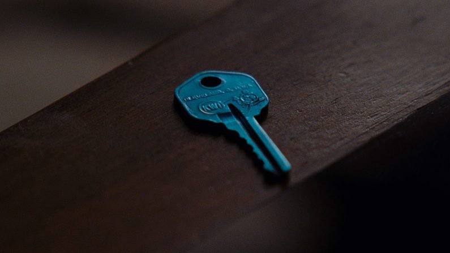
I want to know how far the blue key is from the camera. [centimetres]

32 centimetres

How far is the surface at column 121, row 243 from the surface at column 72, row 150 in centimetres?

5 centimetres

How far off is the key blade near column 260, row 142 from whoever took this picture in centimetres?

31 centimetres

Going by depth from the camera, is the surface at column 72, row 150 the nearer one relative to the surface at column 355, row 5? Yes or no?

yes

